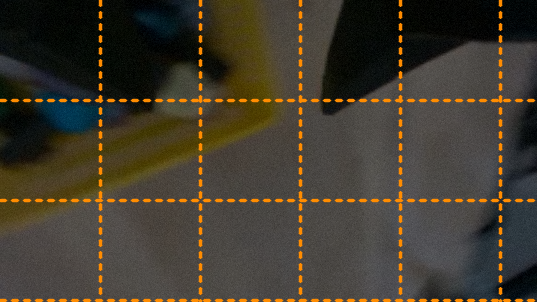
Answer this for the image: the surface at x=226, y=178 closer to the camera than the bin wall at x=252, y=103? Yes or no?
No
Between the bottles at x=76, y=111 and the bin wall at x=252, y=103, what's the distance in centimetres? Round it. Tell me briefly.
Roughly 9 centimetres in a straight line.
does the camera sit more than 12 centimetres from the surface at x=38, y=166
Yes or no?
Yes
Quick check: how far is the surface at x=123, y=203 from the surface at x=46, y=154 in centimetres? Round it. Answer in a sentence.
I get 7 centimetres.
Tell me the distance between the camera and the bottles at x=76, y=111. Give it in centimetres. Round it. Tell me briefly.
Somewhere near 14 centimetres.
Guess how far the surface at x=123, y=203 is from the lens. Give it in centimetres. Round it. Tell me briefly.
21 centimetres, roughly.
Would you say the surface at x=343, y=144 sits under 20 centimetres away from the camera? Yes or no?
No
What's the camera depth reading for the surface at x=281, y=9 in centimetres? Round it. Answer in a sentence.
That's 19 centimetres.
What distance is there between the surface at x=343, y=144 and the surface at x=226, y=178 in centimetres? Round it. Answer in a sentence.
They're about 11 centimetres apart.
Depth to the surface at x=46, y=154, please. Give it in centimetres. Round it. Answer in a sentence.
It's about 15 centimetres away.
